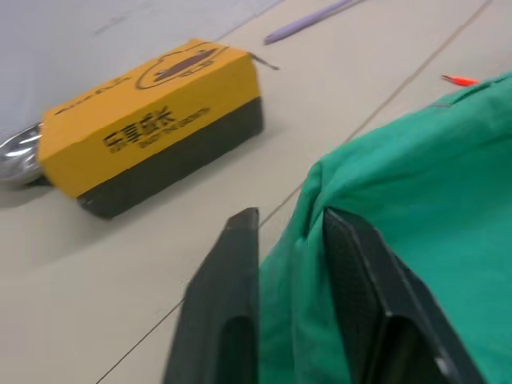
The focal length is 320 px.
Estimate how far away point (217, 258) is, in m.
0.07
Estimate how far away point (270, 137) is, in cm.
34.4
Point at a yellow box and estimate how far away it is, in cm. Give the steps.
Position in the image: (145, 132)
Opposite edges: (48, 179), (257, 77)
Apparent span = √((257 − 48)² + (179 − 77)²) = 233 px
Physical span ≈ 20.3 cm
Distance = focal length × physical span / apparent span = 320 × 20.3 / 233 = 27.9 cm
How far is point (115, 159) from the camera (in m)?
0.27
